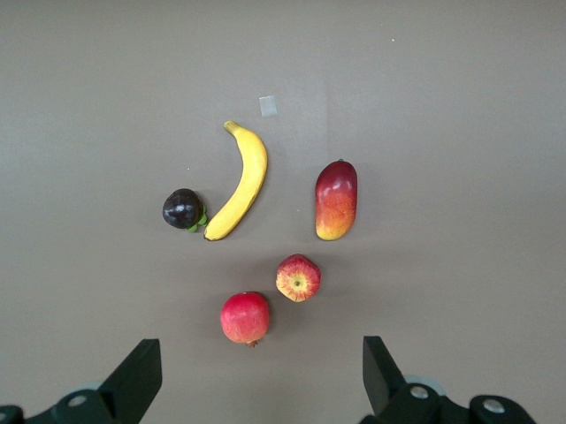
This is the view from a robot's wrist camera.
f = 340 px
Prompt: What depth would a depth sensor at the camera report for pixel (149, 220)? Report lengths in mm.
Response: 571 mm

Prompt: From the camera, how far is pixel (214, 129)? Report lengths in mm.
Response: 547 mm

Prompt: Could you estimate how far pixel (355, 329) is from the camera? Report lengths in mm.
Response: 582 mm

